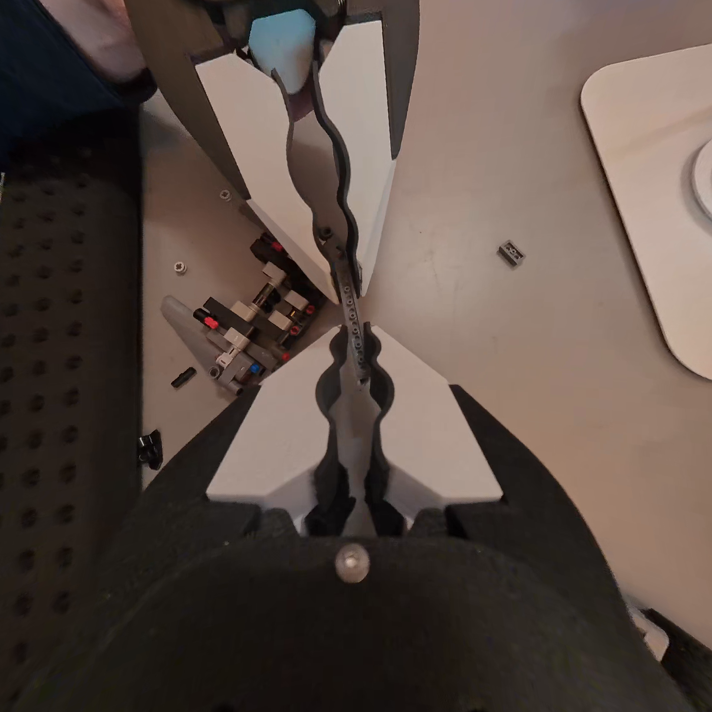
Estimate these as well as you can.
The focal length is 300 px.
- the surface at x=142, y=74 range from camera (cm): 19
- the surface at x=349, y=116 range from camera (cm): 11
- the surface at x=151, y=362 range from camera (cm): 20
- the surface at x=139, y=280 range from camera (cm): 22
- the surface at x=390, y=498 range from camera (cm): 7
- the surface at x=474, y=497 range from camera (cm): 6
